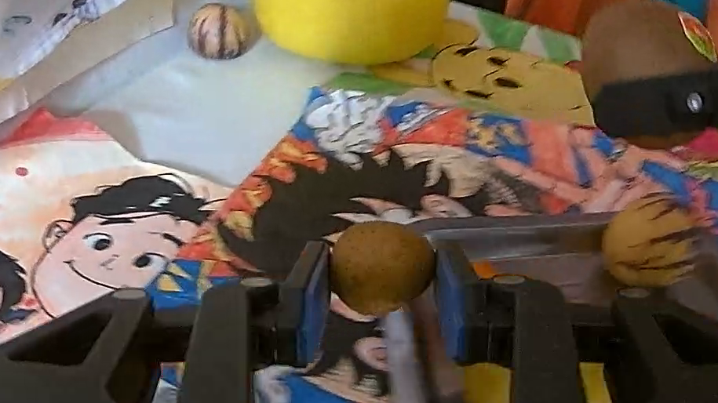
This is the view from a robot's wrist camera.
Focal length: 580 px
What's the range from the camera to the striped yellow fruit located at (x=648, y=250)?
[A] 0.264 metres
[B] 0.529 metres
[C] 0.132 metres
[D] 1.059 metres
[A] 0.264 metres

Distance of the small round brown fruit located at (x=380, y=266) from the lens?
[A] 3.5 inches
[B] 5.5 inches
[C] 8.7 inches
[B] 5.5 inches

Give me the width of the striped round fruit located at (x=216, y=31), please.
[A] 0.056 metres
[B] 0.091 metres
[A] 0.056 metres

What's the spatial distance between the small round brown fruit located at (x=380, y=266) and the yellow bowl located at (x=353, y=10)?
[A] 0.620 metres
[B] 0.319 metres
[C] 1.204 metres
[B] 0.319 metres

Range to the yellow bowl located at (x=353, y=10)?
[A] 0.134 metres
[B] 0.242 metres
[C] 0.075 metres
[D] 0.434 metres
[D] 0.434 metres

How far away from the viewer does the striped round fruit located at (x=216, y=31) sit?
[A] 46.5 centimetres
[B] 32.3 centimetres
[A] 46.5 centimetres

